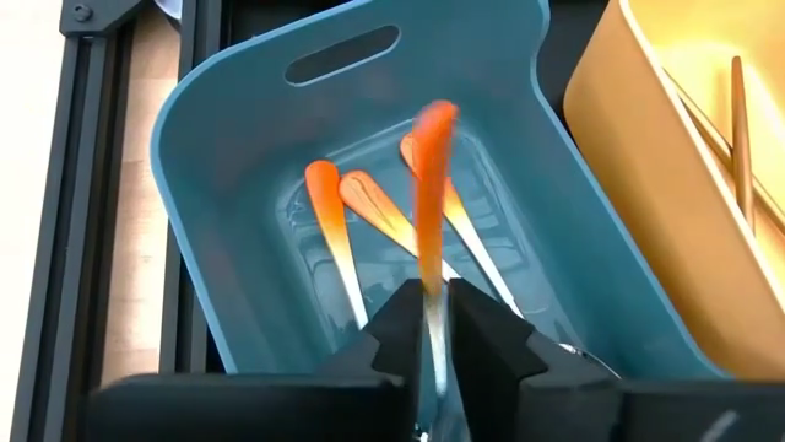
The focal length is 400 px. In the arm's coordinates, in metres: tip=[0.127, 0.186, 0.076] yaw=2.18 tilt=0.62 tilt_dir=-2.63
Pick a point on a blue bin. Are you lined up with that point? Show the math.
Blue bin: at (221, 184)
Where the gripper would land if lowered straight down: (406, 311)
Error right in the picture ≈ -0.076 m
Error up in the picture ≈ 0.046 m
Picture right, in the arm's axes = (cos(yaw), sin(yaw)) = (cos(2.18), sin(2.18)) = (-0.572, 0.820)
Picture up, in the arm's axes = (-sin(yaw), cos(yaw)) = (-0.820, -0.572)
Move = error right × picture right + error up × picture up = -0.076 × (-0.572, 0.820) + 0.046 × (-0.820, -0.572) = (0.006, -0.089) m
Goal = tip + move = (0.127, 0.186) + (0.006, -0.089) = (0.133, 0.097) m
Length of the move = √(0.006² + (-0.089)²) = 0.089 m
Lined up (within 0.02 m)? 0.089 ≥ 0.02, so no
